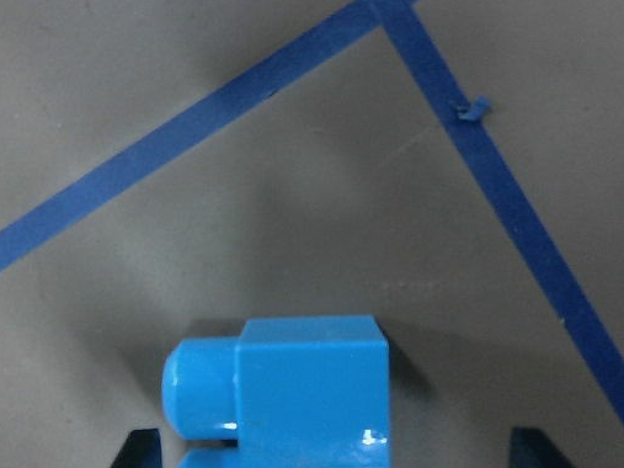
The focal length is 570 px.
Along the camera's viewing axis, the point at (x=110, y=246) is 16.7 cm out.
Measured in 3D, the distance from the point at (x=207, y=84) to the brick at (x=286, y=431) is 9.7 cm.
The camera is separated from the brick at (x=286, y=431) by 14.1 cm.
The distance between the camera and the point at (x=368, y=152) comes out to 16.4 cm.
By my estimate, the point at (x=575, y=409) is 17.2 cm from the camera.
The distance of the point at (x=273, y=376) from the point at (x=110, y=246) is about 6.5 cm.
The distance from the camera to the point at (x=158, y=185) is 16.5 cm.
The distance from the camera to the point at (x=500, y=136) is 16.5 cm.
